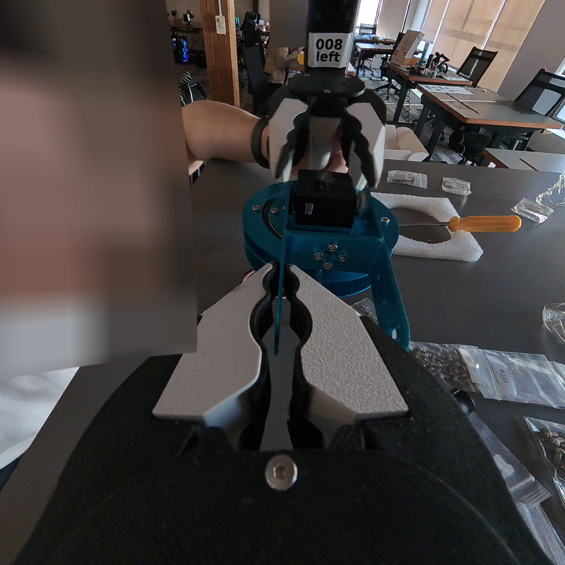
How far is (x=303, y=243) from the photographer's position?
0.508 ft

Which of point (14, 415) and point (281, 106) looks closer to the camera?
point (281, 106)

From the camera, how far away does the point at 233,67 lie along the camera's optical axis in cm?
283.3

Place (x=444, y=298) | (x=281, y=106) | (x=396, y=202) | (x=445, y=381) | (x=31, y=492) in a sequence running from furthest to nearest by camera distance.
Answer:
(x=396, y=202)
(x=444, y=298)
(x=281, y=106)
(x=445, y=381)
(x=31, y=492)

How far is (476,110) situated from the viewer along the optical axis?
215.2 cm

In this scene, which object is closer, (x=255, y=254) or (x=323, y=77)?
(x=255, y=254)

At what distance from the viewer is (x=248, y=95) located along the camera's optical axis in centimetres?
450.4

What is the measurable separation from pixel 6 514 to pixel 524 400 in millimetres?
316

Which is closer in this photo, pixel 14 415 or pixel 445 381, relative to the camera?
pixel 445 381

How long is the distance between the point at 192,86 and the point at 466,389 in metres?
1.594

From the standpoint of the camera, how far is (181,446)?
2.26 inches

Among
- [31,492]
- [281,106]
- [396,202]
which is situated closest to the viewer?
[31,492]

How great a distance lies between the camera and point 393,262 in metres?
0.287

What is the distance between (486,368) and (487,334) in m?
0.047

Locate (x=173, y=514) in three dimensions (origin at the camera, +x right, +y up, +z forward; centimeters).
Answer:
(-1.8, -3.9, 4.4)

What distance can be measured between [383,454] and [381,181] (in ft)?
1.467

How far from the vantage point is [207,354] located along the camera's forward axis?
80mm

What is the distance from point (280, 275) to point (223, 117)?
1.177 feet

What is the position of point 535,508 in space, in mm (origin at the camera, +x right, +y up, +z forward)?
(141, -125, 142)

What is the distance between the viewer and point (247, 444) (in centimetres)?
16.1

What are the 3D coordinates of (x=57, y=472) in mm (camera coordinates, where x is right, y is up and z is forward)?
(-126, -107, 148)

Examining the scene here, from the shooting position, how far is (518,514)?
4.7 centimetres

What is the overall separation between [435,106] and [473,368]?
3.244 meters
